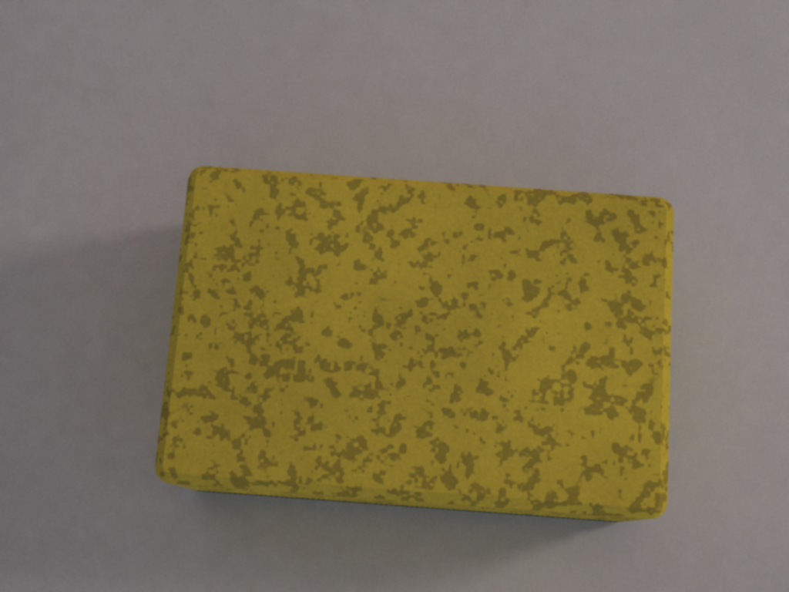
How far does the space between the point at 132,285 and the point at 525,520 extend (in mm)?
109

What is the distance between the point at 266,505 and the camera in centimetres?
26.7

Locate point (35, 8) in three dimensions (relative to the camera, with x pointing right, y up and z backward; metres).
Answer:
(-0.092, 0.074, -0.294)

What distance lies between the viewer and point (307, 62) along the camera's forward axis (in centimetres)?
29.1

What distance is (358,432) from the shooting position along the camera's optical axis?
0.758 feet

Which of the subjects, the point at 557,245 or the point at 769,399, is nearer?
the point at 557,245

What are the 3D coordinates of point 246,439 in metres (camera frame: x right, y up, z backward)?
(-0.030, -0.029, -0.231)

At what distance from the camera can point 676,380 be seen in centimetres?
27.3

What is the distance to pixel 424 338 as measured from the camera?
0.235m

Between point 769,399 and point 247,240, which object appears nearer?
point 247,240

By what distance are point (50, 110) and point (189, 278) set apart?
79 millimetres

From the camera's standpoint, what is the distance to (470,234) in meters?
0.240

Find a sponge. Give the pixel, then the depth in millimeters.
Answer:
(421, 345), 235 millimeters

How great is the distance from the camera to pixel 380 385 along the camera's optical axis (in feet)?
0.765

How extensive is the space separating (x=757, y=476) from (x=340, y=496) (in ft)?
0.338

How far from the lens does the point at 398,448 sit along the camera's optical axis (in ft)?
0.756

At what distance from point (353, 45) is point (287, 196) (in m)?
0.067
